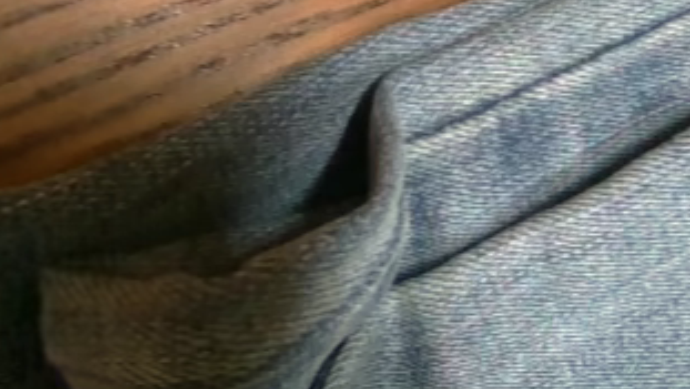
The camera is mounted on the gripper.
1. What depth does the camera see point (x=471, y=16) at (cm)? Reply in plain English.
Measured from the camera, point (x=471, y=16) is 10.6 centimeters away.
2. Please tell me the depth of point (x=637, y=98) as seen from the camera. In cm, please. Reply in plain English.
From the viewpoint of this photo, point (x=637, y=98) is 11.4 centimeters away.
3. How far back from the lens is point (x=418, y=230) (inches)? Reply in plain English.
The depth of point (x=418, y=230) is 4.1 inches.
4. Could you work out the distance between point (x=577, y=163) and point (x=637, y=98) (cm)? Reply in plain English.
In the real scene, point (x=577, y=163) and point (x=637, y=98) are separated by 1.6 centimeters, point to point.
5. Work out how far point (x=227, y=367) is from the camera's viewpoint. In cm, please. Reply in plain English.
Point (x=227, y=367) appears at a camera distance of 9.0 centimeters.
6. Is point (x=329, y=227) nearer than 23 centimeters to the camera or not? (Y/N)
Y
